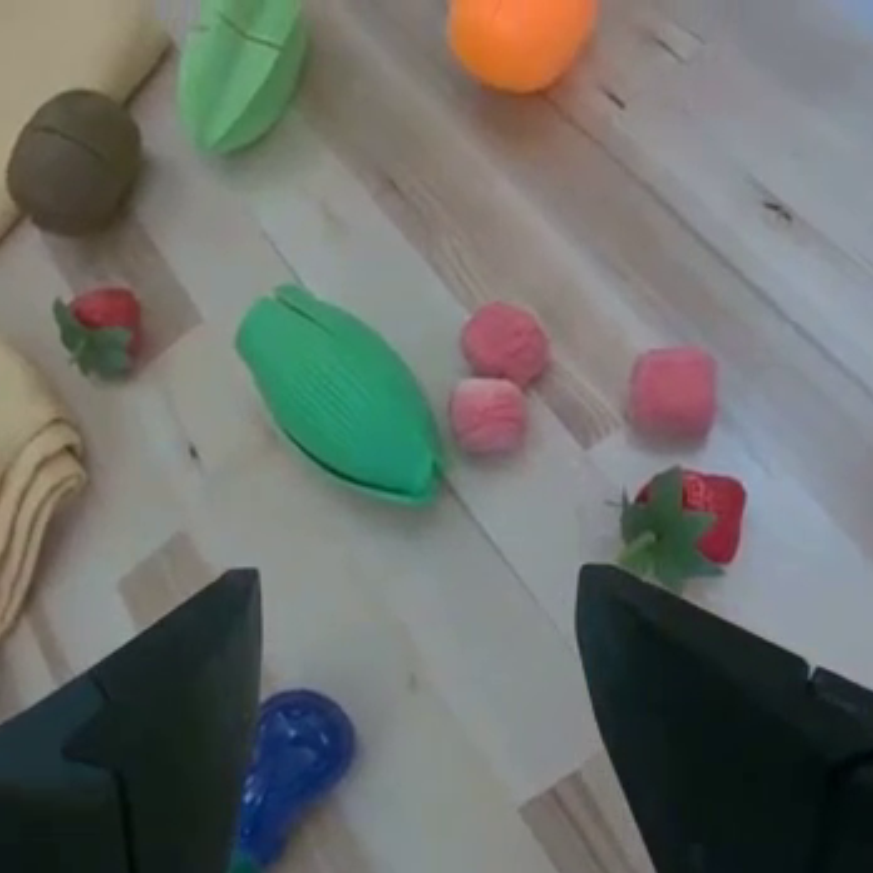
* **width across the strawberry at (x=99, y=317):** 3.3 cm
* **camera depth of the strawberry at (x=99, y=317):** 33.7 cm
